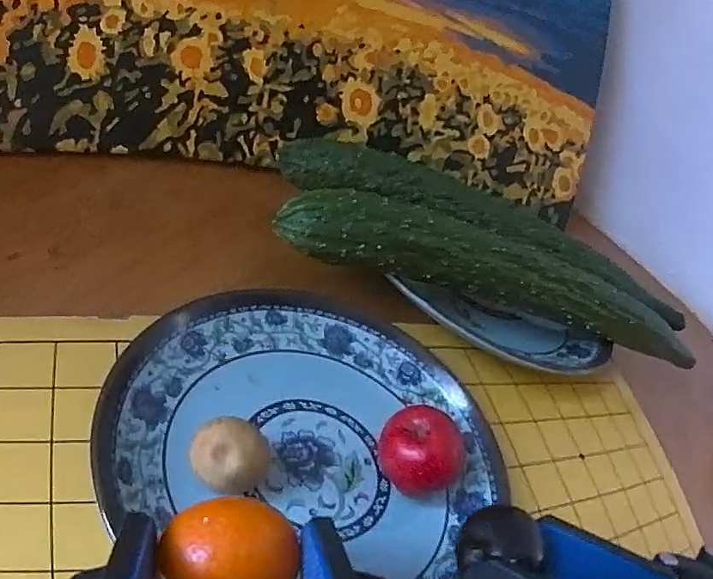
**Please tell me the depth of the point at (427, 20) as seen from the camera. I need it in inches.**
~13.0 in

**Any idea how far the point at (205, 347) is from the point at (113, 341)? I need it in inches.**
~1.4 in

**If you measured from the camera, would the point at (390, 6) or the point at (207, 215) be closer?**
the point at (207, 215)

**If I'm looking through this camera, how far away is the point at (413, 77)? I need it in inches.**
~13.5 in

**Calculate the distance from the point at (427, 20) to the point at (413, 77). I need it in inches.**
~1.8 in

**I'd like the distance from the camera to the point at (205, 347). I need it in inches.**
~7.4 in

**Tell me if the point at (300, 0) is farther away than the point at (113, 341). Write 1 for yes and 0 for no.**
1

